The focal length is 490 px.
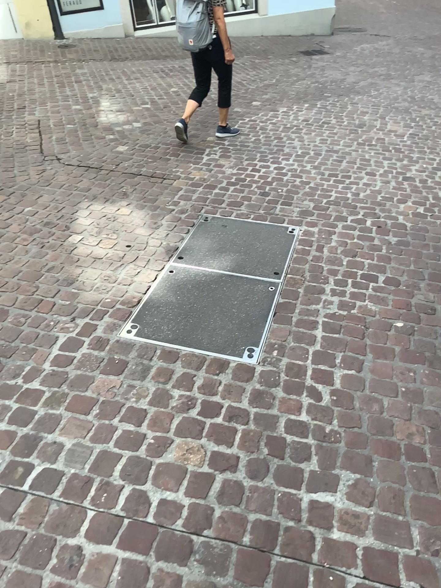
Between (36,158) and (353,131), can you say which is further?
(353,131)

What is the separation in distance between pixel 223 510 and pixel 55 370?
3.10 feet

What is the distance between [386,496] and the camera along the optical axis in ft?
5.15

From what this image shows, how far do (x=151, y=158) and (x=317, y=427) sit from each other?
295 centimetres

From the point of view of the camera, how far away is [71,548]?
1431mm

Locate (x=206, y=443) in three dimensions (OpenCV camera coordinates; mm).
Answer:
(-46, 555, 1740)

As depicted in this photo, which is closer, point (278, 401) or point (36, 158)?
point (278, 401)

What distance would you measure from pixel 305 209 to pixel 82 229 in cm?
148

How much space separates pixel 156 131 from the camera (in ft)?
15.5

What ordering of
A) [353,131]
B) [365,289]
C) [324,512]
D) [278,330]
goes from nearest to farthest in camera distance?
[324,512] < [278,330] < [365,289] < [353,131]

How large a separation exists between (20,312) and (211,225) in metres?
1.31

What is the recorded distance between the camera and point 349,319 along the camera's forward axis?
2.33 m

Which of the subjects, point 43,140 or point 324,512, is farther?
point 43,140

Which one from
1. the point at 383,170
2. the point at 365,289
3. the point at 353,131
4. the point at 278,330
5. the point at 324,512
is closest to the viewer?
the point at 324,512

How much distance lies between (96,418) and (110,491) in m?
0.33

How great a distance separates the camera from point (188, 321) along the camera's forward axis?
2.32 metres

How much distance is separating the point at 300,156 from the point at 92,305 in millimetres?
2514

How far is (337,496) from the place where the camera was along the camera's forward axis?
157cm

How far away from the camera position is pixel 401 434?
1.77 m

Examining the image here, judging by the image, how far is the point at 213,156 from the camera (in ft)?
13.7

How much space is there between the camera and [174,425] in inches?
71.3

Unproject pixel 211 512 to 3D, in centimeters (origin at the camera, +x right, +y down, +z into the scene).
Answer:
(-3, 70, 152)

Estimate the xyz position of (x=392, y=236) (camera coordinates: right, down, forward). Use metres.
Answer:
(1.07, -0.31, 3.00)
